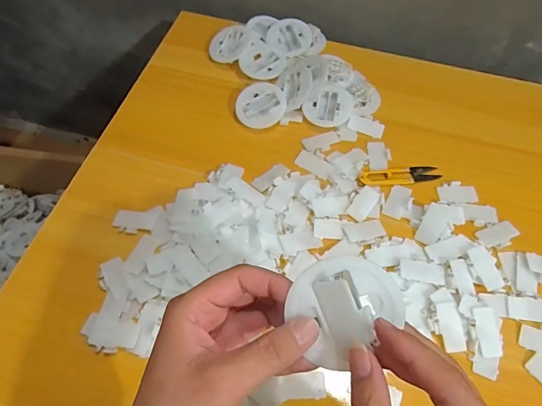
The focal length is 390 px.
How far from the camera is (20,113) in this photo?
110.5 cm

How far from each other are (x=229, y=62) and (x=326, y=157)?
21.4 centimetres

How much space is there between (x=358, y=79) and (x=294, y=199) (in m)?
0.225

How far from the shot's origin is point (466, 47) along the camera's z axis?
2.034 ft

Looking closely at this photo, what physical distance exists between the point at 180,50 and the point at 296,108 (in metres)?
0.212

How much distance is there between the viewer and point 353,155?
505 millimetres

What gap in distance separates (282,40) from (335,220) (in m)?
0.303

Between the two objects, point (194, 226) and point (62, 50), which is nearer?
point (194, 226)

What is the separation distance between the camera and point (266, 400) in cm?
35.8

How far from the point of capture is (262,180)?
482 mm

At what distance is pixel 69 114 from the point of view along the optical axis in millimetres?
1095

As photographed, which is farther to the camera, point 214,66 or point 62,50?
point 62,50

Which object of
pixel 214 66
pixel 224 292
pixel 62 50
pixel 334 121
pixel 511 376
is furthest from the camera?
pixel 62 50

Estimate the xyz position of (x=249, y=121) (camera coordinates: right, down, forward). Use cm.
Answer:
(-2.9, -10.9, 52.2)

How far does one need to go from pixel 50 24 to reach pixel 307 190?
69.7 centimetres

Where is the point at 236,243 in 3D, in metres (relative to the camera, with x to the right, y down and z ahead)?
(-0.038, 0.044, 0.428)

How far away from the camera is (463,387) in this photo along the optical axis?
0.580 ft

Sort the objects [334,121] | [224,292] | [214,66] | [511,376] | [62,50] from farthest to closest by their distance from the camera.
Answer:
[62,50] → [214,66] → [334,121] → [511,376] → [224,292]

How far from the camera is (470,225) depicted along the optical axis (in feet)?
1.506

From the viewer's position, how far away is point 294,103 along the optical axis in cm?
52.5

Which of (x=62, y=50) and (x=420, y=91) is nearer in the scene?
(x=420, y=91)

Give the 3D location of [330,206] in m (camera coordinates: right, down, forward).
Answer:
(0.071, 0.004, 0.464)

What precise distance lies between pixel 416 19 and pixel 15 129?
1113mm
